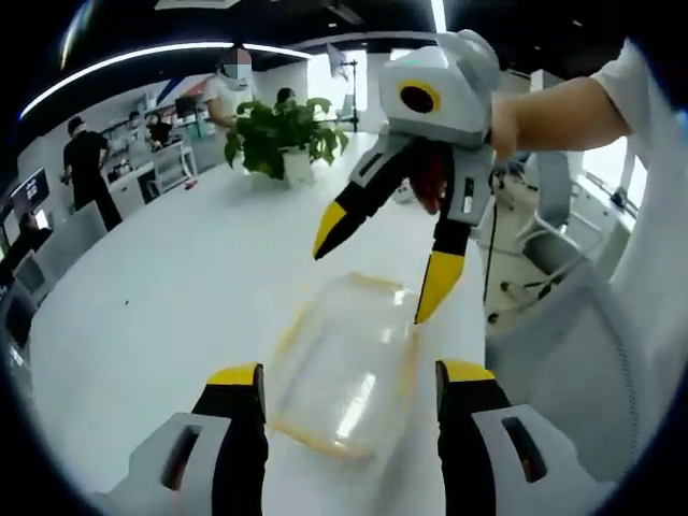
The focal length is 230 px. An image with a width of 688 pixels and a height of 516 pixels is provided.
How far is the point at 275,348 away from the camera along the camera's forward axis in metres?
0.254

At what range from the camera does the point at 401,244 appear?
428 mm

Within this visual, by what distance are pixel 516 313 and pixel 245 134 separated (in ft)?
5.402

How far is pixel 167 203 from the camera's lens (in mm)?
655

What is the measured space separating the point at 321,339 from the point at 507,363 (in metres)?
0.240

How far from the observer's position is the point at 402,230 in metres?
0.468

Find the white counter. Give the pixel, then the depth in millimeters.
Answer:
(161,301), 295 millimeters

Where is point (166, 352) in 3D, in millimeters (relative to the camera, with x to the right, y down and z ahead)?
(-262, 133, 224)

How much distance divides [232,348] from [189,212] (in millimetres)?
535

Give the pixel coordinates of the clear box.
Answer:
(342, 366)

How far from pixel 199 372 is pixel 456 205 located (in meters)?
0.324

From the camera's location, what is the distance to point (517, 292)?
1278mm

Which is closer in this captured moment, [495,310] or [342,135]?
[342,135]

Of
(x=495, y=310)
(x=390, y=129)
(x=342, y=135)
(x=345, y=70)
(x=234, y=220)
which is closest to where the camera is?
(x=390, y=129)

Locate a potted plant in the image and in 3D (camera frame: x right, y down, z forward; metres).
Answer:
[282, 134], at (-0.187, -0.337, 0.540)

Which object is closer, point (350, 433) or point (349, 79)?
point (350, 433)

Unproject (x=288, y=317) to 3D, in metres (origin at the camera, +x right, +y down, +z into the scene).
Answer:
(-0.084, 0.080, 0.294)

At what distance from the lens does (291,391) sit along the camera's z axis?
0.696ft

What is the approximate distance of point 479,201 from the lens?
133 millimetres

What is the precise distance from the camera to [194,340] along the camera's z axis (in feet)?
0.816
